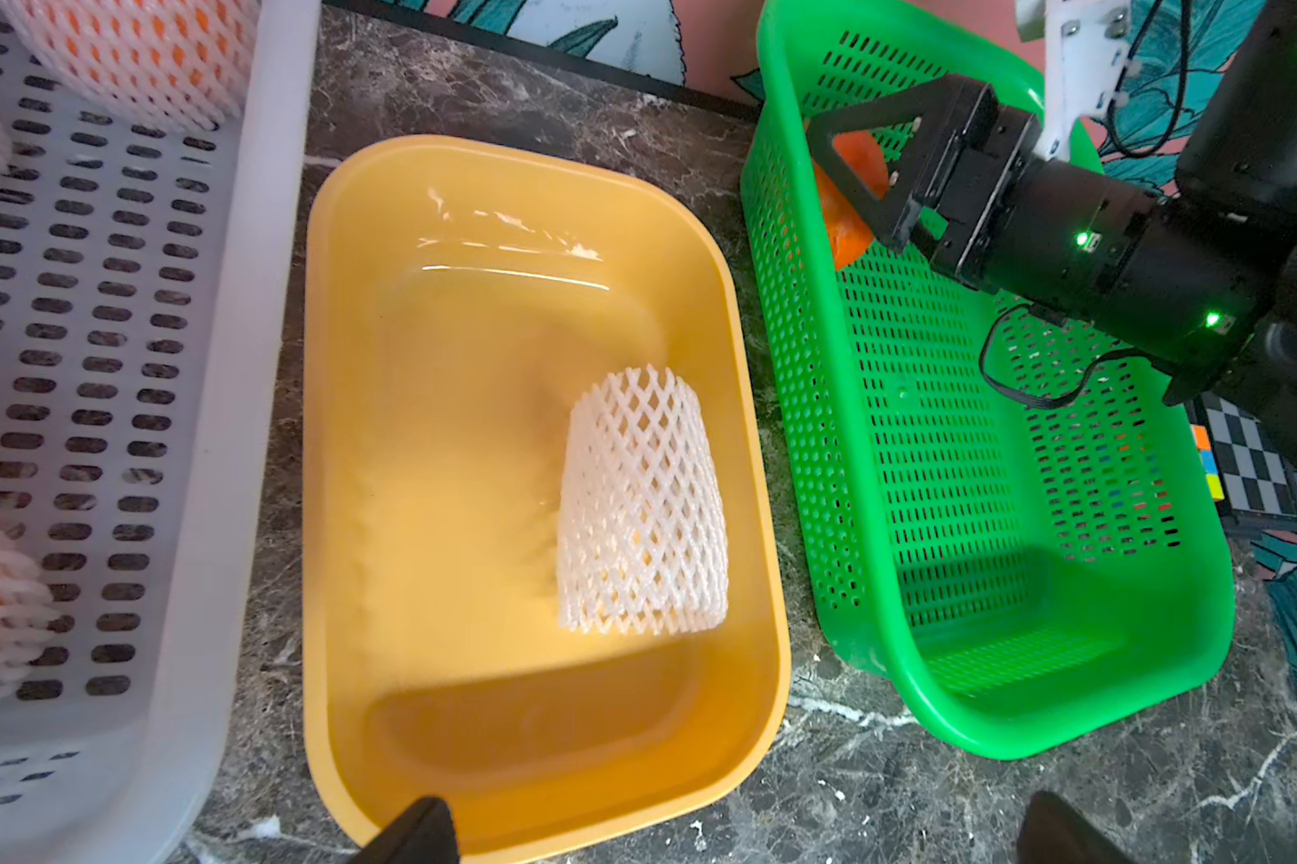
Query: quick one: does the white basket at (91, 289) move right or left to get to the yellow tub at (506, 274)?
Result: right
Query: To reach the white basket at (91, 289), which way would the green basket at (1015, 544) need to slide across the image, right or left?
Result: left
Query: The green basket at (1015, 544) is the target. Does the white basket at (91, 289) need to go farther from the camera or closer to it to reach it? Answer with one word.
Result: farther
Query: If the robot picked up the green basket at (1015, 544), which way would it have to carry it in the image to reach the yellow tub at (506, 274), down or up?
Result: up
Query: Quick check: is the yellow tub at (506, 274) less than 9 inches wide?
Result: yes
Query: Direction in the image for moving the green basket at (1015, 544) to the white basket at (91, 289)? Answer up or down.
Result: up
